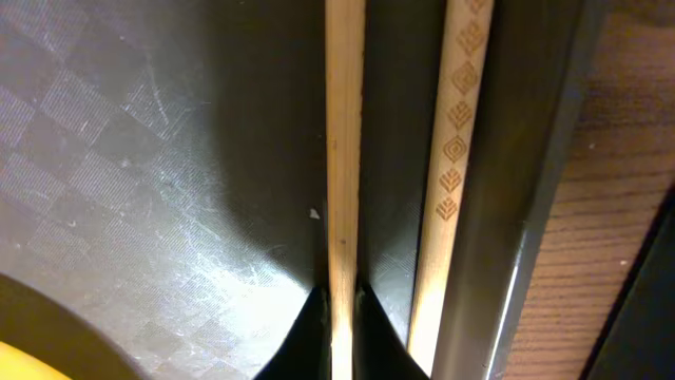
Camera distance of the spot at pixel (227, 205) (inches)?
Around 3.4 inches.
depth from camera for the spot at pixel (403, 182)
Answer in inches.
The camera is 3.3 inches from the spot at pixel (403, 182).
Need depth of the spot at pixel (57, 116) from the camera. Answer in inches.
Roughly 3.0 inches from the viewpoint.
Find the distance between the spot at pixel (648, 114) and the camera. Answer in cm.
Approximately 7.9 centimetres.
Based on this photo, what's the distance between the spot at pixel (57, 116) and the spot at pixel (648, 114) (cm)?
Approximately 13.6 centimetres.
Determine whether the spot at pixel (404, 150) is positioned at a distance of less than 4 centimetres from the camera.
Nope.
